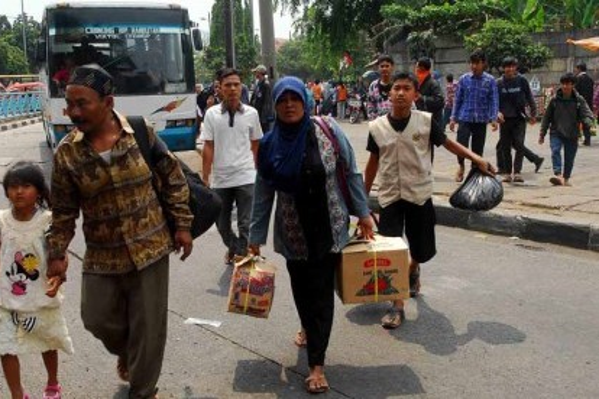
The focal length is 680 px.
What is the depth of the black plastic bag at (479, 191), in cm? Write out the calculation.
Edges: (494, 175), (468, 211)
Physical size ~ 28.8 cm
Size in the image = sqrt((494 - 468)**2 + (211 - 175)**2) = 44 px
Distance from the camera = focal length * physical size / size in the image = 680 * 28.8 / 44 = 445.1 cm
